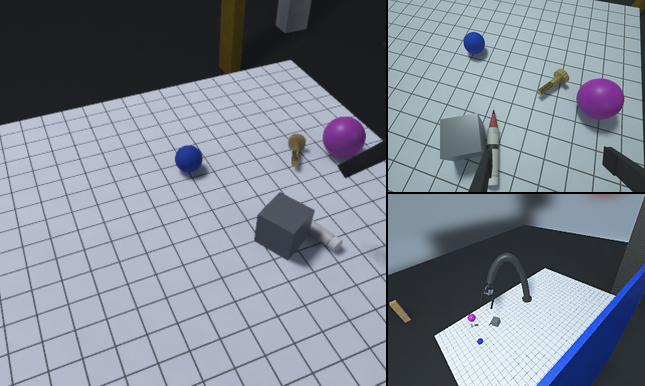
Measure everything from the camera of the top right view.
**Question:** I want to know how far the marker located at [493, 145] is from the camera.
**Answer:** 9.5 inches

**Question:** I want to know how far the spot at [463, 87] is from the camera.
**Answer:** 11.9 inches

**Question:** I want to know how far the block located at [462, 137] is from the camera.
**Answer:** 8.3 inches

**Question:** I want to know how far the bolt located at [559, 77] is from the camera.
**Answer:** 11.6 inches

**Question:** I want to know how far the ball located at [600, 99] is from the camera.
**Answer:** 9.3 inches

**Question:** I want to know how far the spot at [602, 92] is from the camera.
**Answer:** 9.3 inches

